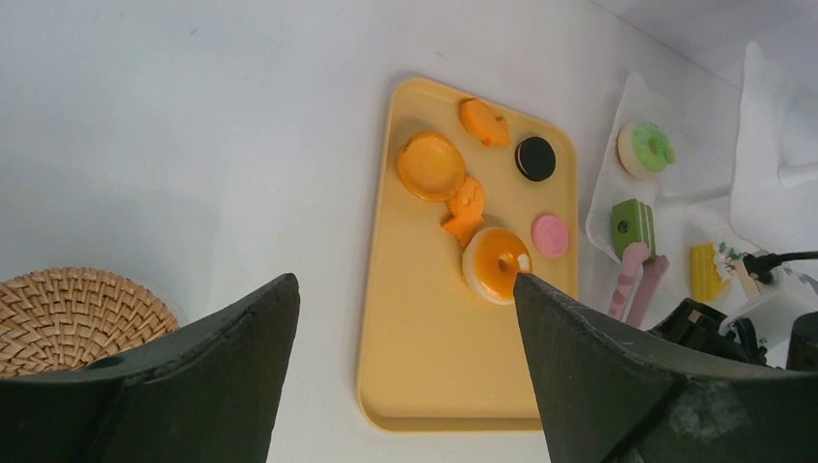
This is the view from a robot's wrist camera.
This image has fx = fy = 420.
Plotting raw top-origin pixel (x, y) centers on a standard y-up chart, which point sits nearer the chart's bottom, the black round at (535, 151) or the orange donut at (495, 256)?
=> the black round
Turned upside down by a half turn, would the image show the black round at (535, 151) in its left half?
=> yes
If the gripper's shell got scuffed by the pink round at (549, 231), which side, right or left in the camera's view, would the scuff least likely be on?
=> left
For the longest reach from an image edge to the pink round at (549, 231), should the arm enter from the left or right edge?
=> left
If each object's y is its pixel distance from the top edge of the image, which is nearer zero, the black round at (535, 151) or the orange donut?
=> the black round
